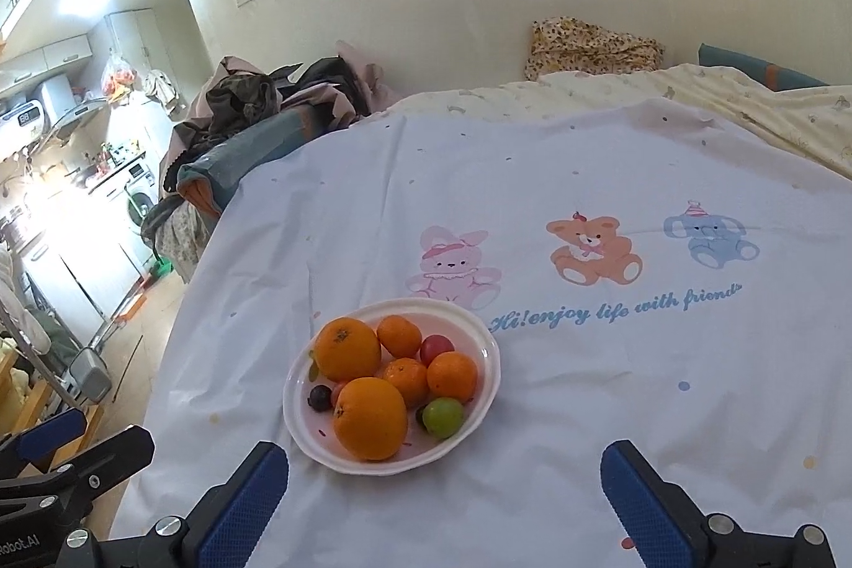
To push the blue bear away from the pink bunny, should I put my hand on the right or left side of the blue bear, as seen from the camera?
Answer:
left
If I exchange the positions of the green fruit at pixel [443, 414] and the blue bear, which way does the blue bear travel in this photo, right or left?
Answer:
left
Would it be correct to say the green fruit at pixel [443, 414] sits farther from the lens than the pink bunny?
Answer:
no
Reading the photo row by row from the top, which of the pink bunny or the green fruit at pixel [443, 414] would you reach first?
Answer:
the pink bunny
